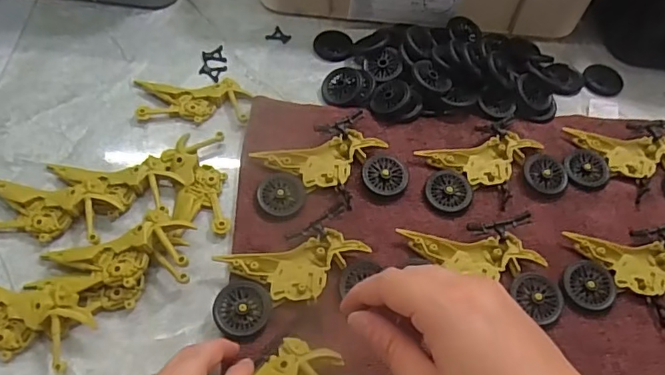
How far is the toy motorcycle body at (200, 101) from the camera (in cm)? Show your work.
Opposite edges: (135, 117), (246, 114)
Actual span ≈ 9.6 cm
Apparent span = √((246 - 135)² + (117 - 114)²) = 111 px
Focal length ≈ 530 px
Distance = focal length × actual span / apparent span = 530 × 9.6 / 111 = 45.8 cm
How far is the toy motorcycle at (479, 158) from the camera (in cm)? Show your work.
Opposite edges: (415, 150), (505, 208)
Actual span ≈ 8.8 cm
Apparent span = √((505 - 415)² + (208 - 150)²) = 107 px
Distance = focal length × actual span / apparent span = 530 × 8.8 / 107 = 43.6 cm
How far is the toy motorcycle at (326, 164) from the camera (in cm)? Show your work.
Opposite edges: (257, 194), (388, 146)
Actual span ≈ 11.0 cm
Apparent span = √((388 - 257)² + (194 - 146)²) = 140 px
Distance = focal length × actual span / apparent span = 530 × 11.0 / 140 = 41.6 cm
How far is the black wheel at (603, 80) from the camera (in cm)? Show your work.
Opposite edges: (584, 80), (623, 80)
Actual span ≈ 3.8 cm
Apparent span = 623 - 584 = 39 px
Distance = focal length × actual span / apparent span = 530 × 3.8 / 39 = 51.6 cm
